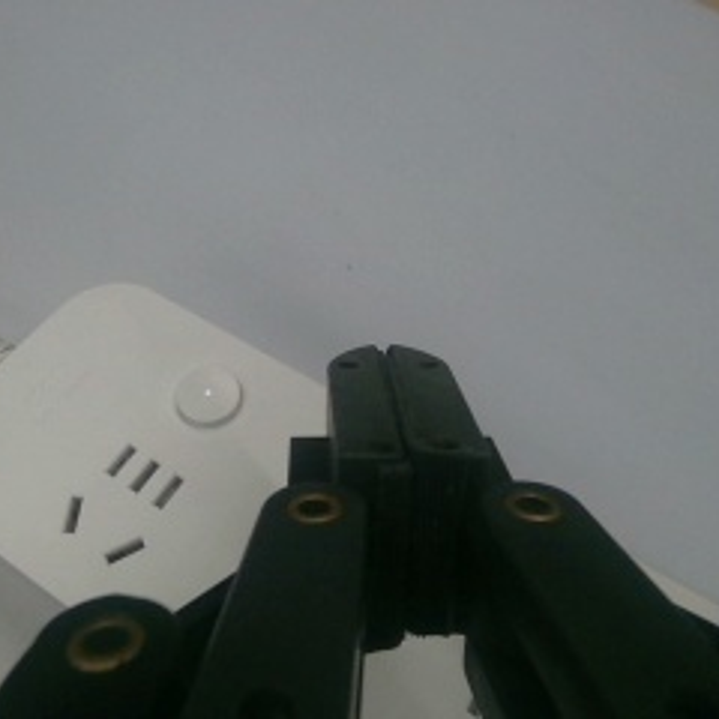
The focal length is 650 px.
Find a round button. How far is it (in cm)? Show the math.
Pixel: (211, 399)
Edge pixels: (181, 384), (235, 411)
Size in pixels = √((235 − 181)² + (411 − 384)²) = 60 px
Real size ≈ 1.4 cm
Distance = focal length × real size ÷ size in pixels = 650 × 1.4 ÷ 60 = 15.2 cm
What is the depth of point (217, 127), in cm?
24.1
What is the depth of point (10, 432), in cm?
14.0
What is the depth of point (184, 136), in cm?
23.8
